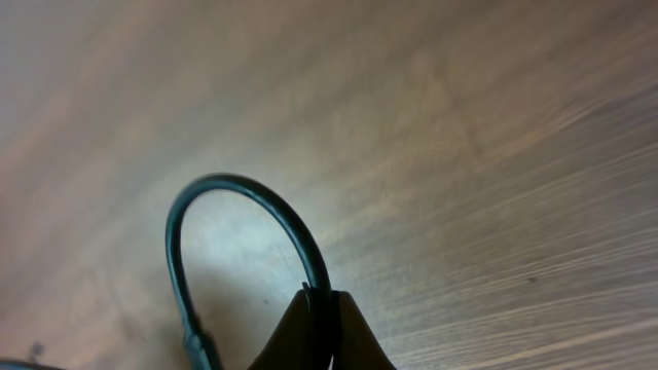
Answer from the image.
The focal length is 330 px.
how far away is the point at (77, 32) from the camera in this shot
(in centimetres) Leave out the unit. 46.1
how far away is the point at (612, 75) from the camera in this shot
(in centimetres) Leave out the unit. 20.2
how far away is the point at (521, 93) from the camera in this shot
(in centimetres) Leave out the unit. 22.3
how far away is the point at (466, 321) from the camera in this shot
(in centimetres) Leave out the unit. 23.2
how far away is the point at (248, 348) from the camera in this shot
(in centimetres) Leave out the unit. 31.5
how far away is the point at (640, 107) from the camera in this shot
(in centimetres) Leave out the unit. 19.6
